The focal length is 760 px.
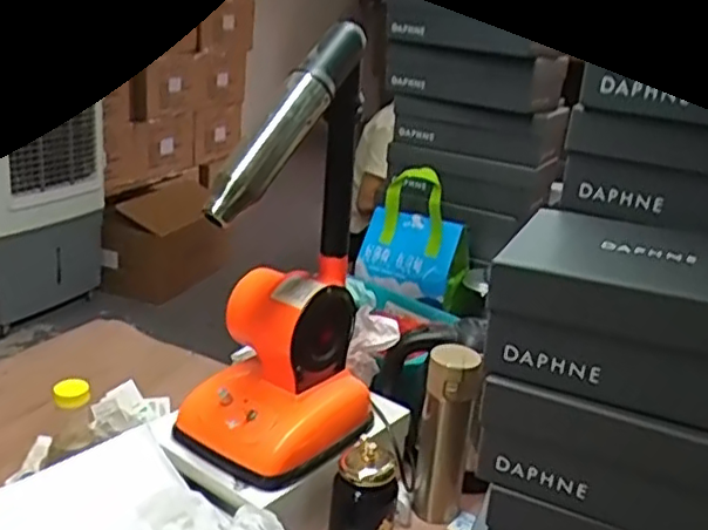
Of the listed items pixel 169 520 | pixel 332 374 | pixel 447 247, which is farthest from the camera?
pixel 447 247

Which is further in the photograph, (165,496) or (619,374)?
(165,496)

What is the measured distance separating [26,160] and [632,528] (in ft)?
7.961

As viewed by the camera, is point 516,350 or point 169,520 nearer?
point 516,350

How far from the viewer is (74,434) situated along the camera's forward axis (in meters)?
0.904

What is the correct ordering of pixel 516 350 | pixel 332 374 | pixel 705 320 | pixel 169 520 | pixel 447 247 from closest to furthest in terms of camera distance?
pixel 705 320, pixel 516 350, pixel 169 520, pixel 332 374, pixel 447 247

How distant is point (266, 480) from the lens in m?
0.853

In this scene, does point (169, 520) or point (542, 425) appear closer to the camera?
point (542, 425)

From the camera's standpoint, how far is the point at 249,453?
0.867 meters

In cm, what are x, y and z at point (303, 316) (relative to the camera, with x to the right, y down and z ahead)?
(-6.0, 6.0, 89.6)

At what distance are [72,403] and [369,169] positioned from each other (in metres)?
1.318

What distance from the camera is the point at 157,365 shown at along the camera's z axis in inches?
49.01

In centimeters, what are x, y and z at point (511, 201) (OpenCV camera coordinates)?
(27.2, -11.0, 130.5)

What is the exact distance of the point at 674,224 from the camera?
65.6cm

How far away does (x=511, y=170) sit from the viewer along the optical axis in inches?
50.63

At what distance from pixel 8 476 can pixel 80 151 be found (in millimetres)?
1976

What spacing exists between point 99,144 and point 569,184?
2395 mm

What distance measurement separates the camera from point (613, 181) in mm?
656

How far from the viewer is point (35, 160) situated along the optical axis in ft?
8.430

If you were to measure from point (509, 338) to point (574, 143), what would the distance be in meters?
0.210

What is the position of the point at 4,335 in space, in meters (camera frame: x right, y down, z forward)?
(-1.244, 0.252, 2.687)

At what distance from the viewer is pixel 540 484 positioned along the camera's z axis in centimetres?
60.0

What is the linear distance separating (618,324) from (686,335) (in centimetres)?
4.6
